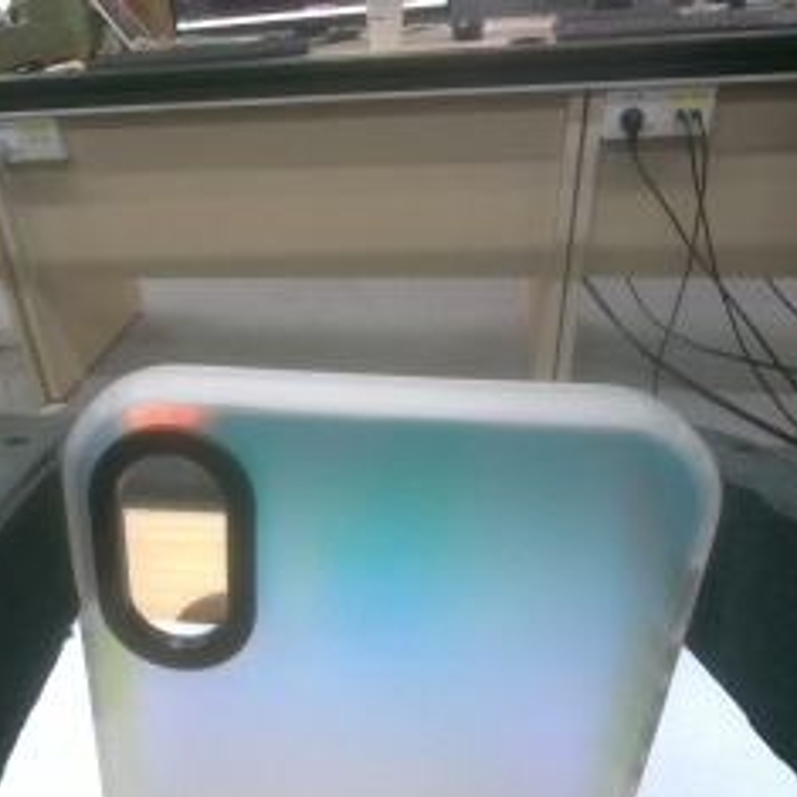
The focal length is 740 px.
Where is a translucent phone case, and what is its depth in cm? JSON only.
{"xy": [429, 595], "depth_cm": 8.2}
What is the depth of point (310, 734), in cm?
9.0
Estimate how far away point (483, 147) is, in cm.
137.2
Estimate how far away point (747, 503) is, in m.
0.085
